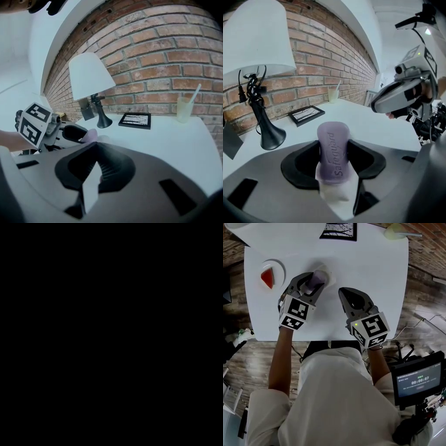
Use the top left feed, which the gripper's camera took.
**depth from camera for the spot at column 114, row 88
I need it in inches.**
14.6 inches

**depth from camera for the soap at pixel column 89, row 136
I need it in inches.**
6.5 inches

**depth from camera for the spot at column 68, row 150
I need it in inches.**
2.5 inches

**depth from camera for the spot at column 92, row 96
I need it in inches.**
12.2 inches

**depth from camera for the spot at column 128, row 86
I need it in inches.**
13.1 inches

